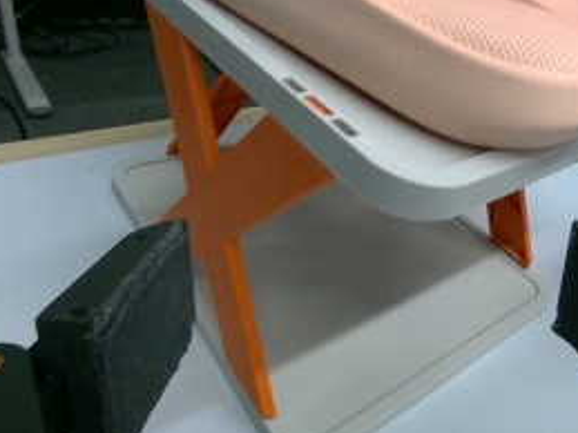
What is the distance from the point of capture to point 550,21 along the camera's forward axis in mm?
144

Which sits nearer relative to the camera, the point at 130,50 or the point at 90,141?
the point at 90,141

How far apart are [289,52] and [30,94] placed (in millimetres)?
1676

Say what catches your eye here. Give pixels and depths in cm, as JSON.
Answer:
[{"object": "pale grey-white rack shelf", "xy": [398, 166], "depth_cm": 13.0}, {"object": "matching pale base plate", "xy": [387, 315], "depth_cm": 30.6}]

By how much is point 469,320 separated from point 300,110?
225mm

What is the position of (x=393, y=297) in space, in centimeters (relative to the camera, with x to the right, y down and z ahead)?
(7.0, 5.4, 31.9)

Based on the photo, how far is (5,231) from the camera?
0.322 meters

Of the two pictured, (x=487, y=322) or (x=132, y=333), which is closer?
(x=132, y=333)

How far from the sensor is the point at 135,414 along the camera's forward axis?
0.076 metres

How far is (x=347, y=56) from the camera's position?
16.0 cm

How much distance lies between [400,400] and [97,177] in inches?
10.54

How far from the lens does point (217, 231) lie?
0.226 meters

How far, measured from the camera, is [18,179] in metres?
0.359

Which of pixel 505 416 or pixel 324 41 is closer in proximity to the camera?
pixel 324 41

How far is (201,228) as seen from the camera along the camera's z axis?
24.1cm

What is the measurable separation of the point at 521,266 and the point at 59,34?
2.134 m

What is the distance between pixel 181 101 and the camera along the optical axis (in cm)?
22.4

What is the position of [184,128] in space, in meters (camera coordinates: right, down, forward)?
(-0.048, -0.041, 0.228)
